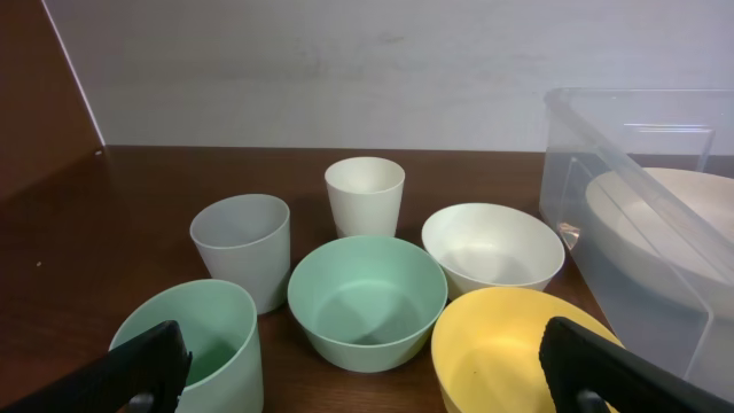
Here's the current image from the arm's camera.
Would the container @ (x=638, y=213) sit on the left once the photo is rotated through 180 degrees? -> Yes
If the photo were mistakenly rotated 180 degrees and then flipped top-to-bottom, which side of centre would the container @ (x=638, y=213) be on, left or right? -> Left
